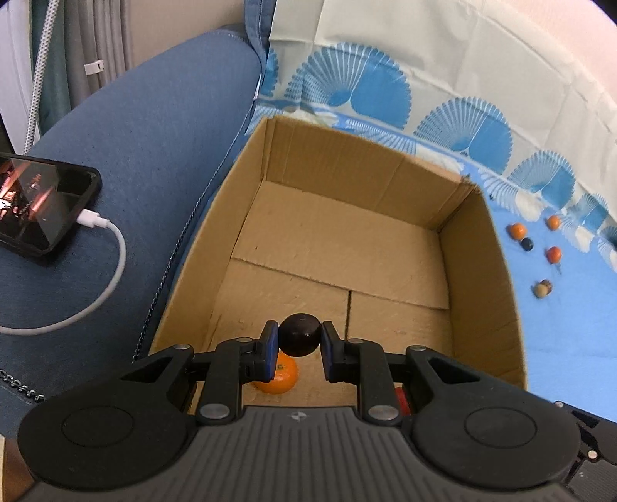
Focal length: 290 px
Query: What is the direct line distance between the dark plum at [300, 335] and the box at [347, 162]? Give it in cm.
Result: 25.1 cm
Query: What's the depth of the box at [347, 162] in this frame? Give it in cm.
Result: Close to 32.7 cm.
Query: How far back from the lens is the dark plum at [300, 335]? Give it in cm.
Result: 13.4 cm or so.
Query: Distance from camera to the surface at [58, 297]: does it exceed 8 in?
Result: No.
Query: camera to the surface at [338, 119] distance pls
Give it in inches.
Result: I'd say 21.1 in.
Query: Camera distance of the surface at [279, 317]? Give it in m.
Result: 0.273 m.
